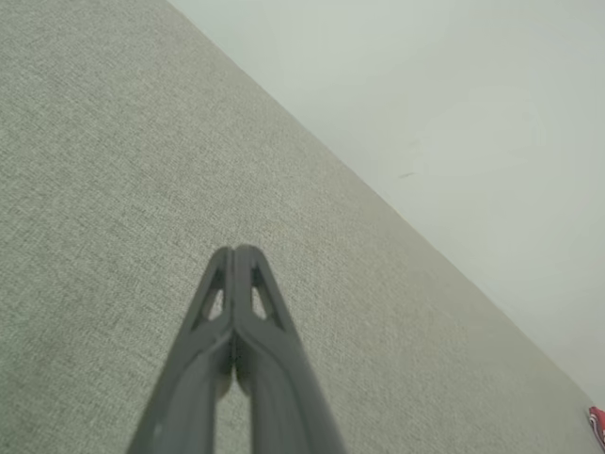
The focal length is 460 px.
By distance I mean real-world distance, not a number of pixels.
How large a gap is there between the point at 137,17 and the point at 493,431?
15.67 inches

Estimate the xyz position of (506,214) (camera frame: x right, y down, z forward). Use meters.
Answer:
(0.287, -0.017, 0.705)

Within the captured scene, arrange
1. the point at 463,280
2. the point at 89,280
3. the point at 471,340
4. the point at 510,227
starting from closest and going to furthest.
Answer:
the point at 89,280, the point at 471,340, the point at 463,280, the point at 510,227

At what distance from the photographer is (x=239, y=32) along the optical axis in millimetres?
571

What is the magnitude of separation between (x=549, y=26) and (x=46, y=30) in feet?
1.792

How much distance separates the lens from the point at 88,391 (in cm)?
14.7

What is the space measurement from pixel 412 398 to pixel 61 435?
21.3 centimetres

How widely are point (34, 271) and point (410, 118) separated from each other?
0.554 m

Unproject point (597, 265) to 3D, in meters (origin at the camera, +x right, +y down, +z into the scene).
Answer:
(0.435, 0.058, 0.747)

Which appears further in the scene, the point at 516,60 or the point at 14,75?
the point at 516,60

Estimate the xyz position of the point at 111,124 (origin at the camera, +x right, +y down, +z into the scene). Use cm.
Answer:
(-9.6, -5.2, 22.3)

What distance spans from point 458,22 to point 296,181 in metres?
0.351

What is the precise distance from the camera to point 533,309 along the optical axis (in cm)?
79.9

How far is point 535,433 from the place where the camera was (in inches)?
16.35

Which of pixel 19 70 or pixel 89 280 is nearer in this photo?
pixel 89 280

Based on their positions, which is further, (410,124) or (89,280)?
(410,124)

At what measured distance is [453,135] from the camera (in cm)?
64.1

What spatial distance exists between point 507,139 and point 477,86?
0.284 ft

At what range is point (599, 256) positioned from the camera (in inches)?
29.10

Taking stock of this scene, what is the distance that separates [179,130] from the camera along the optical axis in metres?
0.265

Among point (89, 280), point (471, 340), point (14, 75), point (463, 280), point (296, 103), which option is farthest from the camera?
point (296, 103)

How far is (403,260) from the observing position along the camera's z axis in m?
0.417

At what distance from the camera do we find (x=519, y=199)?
69.1cm
